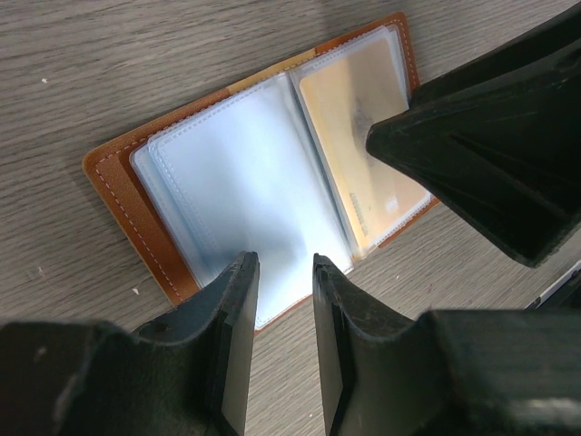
closer to viewer the point at [508, 17] vs the point at [330, 110] - the point at [330, 110]
the point at [137, 68] compared to the point at [221, 251], nearer - the point at [137, 68]
depth to the point at [274, 308] - 16 cm
the point at [486, 335] to the point at [429, 132] dist - 11 cm
